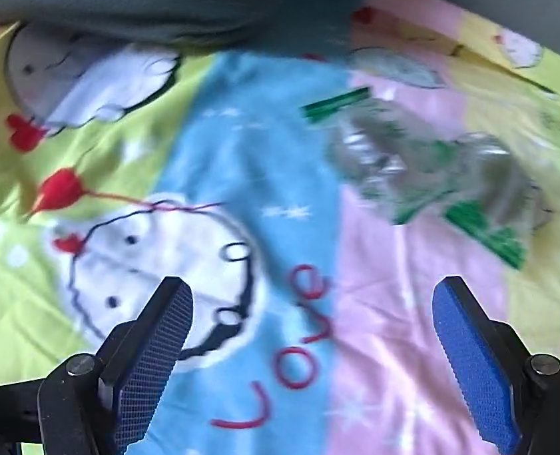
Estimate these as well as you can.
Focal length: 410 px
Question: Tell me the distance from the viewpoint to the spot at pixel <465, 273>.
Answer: About 24.5 cm

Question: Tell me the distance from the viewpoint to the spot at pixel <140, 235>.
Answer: About 21.8 cm

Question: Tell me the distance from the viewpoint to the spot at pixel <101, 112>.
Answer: About 27.0 cm

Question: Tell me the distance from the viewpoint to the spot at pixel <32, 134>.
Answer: About 24.8 cm

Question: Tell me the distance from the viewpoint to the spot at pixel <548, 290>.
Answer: About 24.7 cm

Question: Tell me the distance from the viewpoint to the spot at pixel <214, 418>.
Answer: About 17.5 cm

